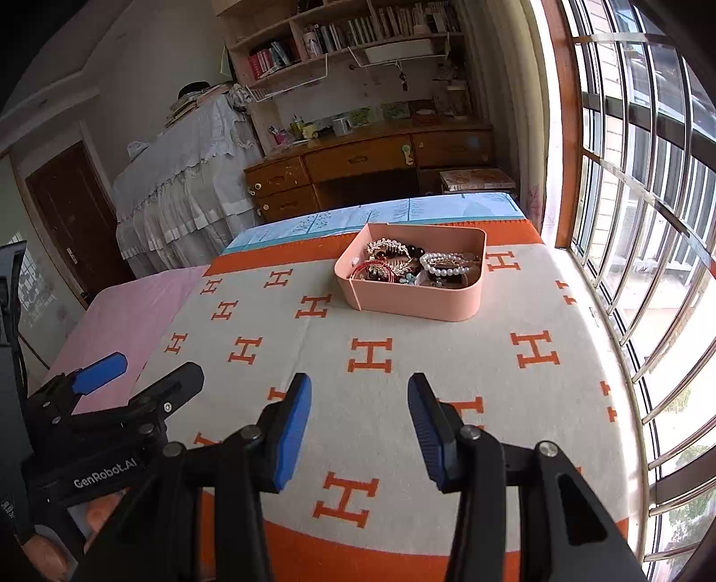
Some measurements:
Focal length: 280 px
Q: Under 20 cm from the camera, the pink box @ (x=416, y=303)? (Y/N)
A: N
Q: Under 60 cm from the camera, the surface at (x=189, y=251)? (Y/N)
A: N
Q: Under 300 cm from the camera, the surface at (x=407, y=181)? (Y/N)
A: Y
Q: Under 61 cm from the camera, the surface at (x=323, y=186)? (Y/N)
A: N
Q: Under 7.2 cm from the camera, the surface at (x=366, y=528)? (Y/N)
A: N
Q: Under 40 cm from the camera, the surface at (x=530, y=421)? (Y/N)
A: Y
